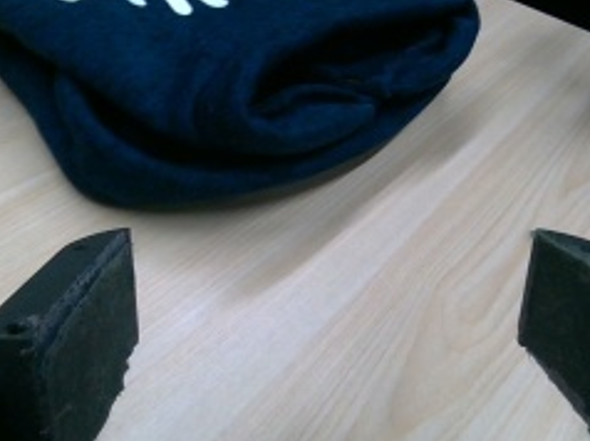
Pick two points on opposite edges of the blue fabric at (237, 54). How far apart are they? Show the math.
Actual size ≈ 20.8 cm
Edge pixels: (24, 102), (474, 2)
Size in the image = √((474 − 24)² + (102 − 2)²) = 461 px
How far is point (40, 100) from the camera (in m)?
0.214
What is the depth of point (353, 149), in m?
0.219
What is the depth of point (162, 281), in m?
0.185
